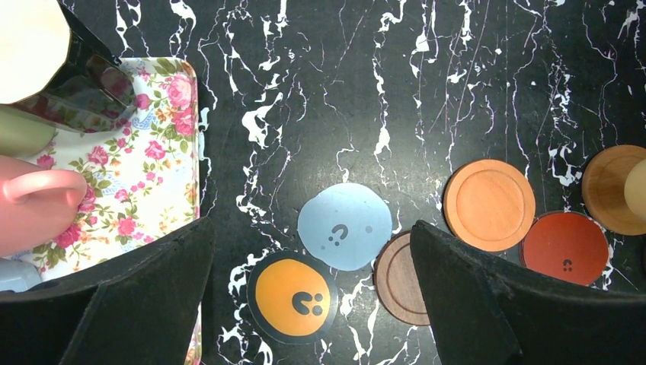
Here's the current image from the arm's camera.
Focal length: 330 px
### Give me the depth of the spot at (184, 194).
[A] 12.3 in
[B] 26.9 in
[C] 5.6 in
[A]

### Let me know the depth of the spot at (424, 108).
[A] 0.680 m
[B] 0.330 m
[B]

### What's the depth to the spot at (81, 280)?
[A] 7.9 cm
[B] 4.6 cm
[A]

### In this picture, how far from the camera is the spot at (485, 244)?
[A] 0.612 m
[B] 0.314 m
[B]

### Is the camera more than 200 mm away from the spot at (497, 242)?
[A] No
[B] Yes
[B]

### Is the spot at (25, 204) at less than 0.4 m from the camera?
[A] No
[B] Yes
[B]

